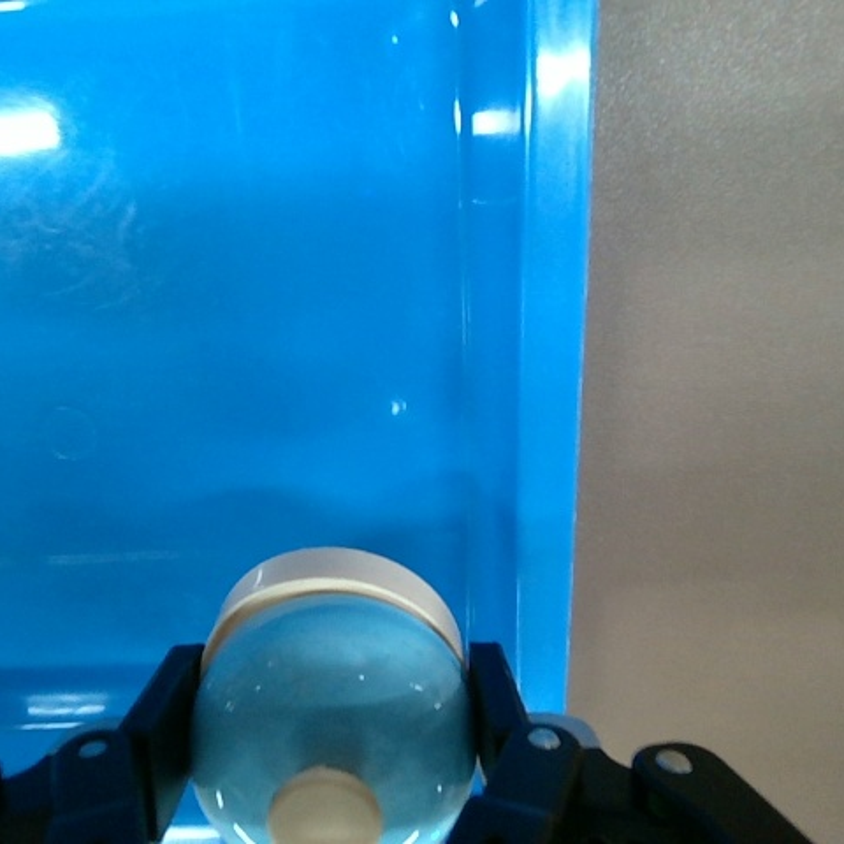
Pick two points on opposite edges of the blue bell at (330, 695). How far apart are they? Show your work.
True span ~ 5.4 cm
Edge pixels: (196, 695), (470, 695)
Span in the image = 470 - 196 = 274 px
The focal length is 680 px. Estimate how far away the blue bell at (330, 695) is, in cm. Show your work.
Distance from the camera = focal length * true span / span in the image = 680 * 5.4 / 274 = 13.4 cm
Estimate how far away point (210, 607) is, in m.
0.213
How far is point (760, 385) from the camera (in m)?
0.188
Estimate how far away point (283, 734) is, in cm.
12.4
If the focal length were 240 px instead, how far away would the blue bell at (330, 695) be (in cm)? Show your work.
Distance from the camera = focal length * true span / span in the image = 240 * 5.4 / 274 = 4.7 cm
